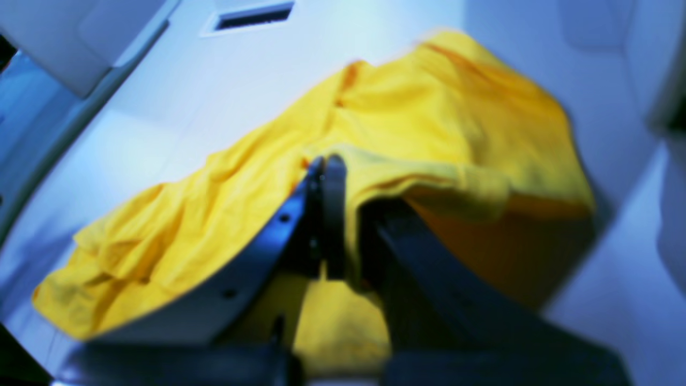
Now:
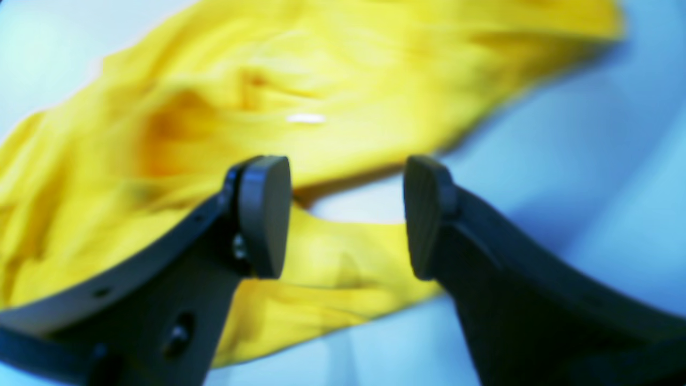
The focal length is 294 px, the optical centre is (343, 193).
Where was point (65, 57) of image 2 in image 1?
[185, 148]
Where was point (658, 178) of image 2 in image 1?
[619, 226]
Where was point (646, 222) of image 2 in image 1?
[614, 260]
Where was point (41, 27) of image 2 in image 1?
[172, 130]
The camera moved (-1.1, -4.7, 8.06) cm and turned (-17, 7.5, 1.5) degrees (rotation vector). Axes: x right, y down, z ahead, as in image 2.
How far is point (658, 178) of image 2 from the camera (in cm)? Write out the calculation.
Match in image 1: (619, 226)
Lens distortion: small
Without the rotation = (619, 226) rotated by (17, -7.5, -1.5) degrees = (557, 133)
Shift in x = 557 - 658 = -101 px
Pixels from centre = 557 - 343 = 214 px
Depth = (focal length × move right - pixels from centre × move ahead) / shift = (294 × (-1.1) - 214 × 8.06) / (-101) = (-323.4 - 1724.84) / (-101) = -2048.24 / (-101) = 20.3 cm
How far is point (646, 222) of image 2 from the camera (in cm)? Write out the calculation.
Match in image 1: (614, 260)
Lens distortion: small
Without the rotation = (614, 260) rotated by (17, -7.5, -1.5) degrees = (547, 163)
Shift in x = 547 - 646 = -99 px
Pixels from centre = 547 - 343 = 204 px
Depth = (focal length × move right - pixels from centre × move ahead) / shift = (294 × (-1.1) - 204 × 8.06) / (-99) = (-323.4 - 1644.24) / (-99) = -1967.64 / (-99) = 19.9 cm
